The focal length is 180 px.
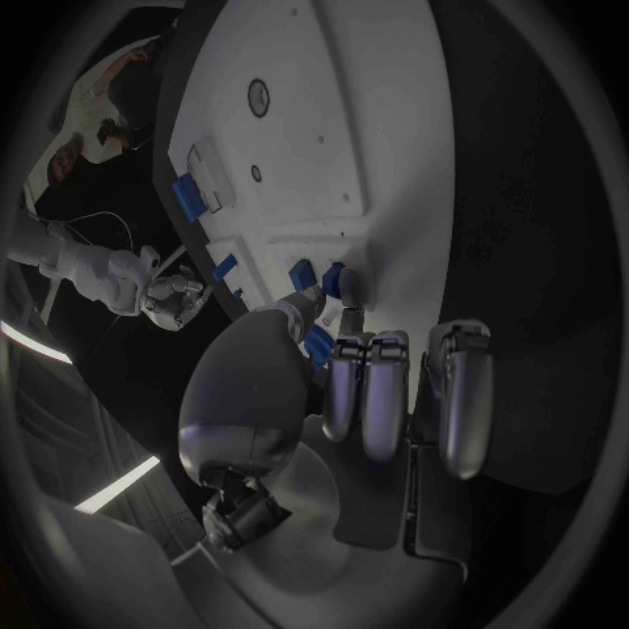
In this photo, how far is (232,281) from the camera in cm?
30.8

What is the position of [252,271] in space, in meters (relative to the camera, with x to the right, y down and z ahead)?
(-0.093, -0.050, 0.240)

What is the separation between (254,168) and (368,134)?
3.71 inches

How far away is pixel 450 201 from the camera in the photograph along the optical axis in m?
0.068

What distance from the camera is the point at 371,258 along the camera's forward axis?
11.9cm

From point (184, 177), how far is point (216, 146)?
0.102 m

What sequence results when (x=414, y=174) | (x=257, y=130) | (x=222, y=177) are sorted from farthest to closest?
(x=222, y=177) > (x=257, y=130) > (x=414, y=174)

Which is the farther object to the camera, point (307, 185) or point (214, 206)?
point (214, 206)

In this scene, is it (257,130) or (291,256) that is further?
(291,256)

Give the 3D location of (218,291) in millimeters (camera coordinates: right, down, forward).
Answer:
(-332, -64, 537)

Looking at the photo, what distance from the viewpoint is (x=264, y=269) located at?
0.232 meters

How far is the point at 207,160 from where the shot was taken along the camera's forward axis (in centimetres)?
13.9

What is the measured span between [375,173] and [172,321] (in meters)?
0.412

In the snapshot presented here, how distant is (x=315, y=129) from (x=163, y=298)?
0.388m

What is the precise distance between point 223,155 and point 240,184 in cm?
3.4

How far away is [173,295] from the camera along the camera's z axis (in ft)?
1.025

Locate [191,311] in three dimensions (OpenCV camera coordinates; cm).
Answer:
(-26.7, -0.8, 32.3)

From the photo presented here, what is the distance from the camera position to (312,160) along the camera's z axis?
0.302 feet

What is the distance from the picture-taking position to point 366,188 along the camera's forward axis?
0.091 meters

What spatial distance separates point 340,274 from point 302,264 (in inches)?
1.65

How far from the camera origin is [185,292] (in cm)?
32.7

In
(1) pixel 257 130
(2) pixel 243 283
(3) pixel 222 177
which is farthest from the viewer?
(2) pixel 243 283

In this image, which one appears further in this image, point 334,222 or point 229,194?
point 229,194
